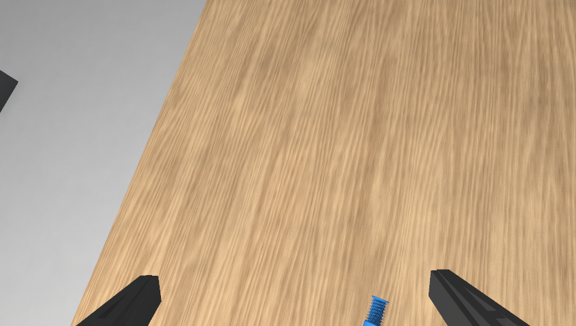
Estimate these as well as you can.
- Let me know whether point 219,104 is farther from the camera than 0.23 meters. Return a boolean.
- True
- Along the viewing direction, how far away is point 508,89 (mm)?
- 270 millimeters.
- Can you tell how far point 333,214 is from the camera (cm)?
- 26.2 centimeters.
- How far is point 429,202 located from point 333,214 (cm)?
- 7.1 centimeters.
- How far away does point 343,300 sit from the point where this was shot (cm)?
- 23.8 centimeters.
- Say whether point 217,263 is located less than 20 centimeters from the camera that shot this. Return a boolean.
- False
